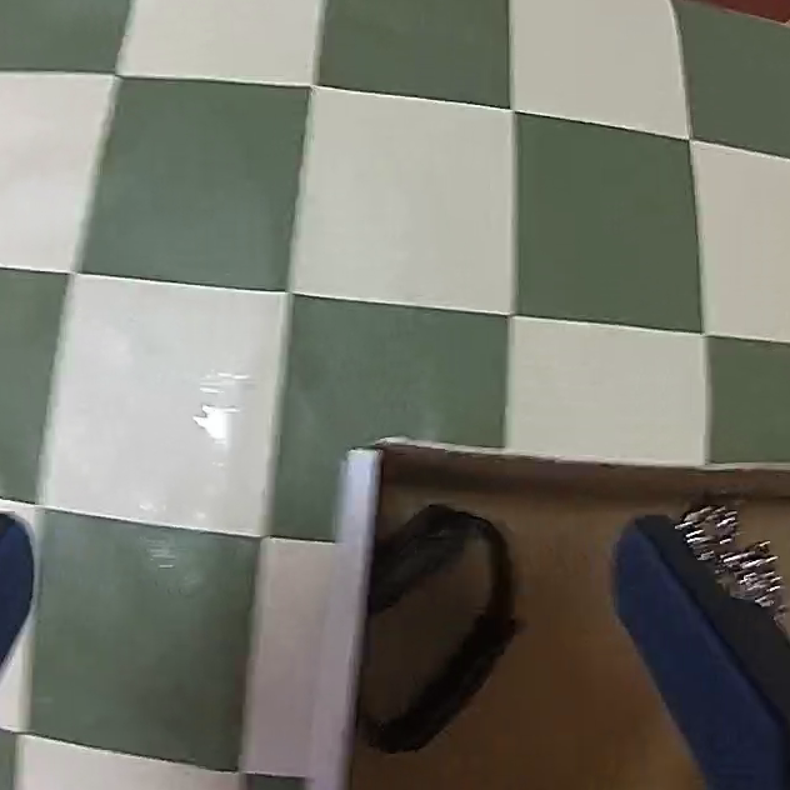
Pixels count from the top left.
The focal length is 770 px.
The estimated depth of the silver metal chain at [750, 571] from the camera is 22.7 centimetres.
